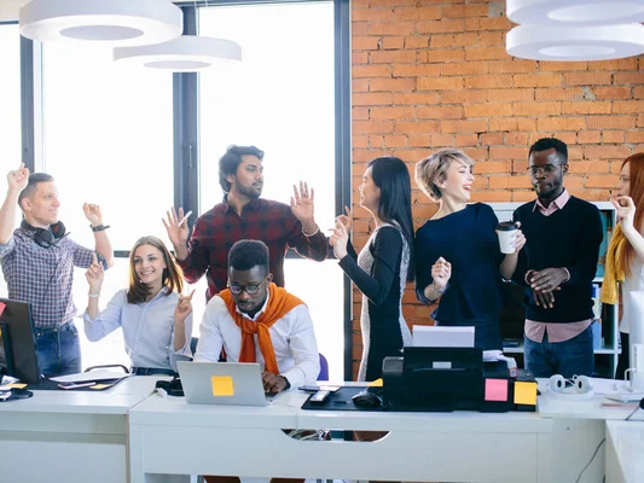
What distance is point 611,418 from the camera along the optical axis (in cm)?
271

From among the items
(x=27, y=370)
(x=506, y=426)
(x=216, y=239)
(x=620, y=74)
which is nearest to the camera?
(x=506, y=426)

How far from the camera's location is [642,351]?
277 centimetres

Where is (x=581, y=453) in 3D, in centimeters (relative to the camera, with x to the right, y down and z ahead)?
(90, 74, 276)

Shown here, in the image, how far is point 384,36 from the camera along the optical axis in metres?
4.80

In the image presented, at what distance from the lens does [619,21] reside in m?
2.36

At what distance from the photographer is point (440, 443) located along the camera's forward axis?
272 cm

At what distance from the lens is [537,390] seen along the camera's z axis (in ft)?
9.63

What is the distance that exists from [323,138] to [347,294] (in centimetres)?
102

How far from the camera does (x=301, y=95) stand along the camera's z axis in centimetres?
514

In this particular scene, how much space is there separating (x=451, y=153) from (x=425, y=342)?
120 centimetres

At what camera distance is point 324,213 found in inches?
200

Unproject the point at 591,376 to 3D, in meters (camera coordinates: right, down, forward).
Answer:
(1.21, 0.60, 3.56)

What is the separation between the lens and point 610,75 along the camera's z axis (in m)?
4.63

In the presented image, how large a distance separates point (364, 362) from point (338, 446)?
2.94 ft

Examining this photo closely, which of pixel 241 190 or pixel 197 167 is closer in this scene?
pixel 241 190

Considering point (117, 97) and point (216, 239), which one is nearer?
point (216, 239)

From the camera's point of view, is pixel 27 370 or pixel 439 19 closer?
pixel 27 370

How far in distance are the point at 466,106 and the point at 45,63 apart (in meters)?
2.92

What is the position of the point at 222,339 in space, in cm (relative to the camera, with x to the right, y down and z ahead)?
(-42, 42, 334)

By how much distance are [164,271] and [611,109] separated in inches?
108

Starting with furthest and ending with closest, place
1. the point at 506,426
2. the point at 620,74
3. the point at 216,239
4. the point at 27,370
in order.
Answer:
the point at 620,74
the point at 216,239
the point at 27,370
the point at 506,426

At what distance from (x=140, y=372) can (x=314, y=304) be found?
167 cm
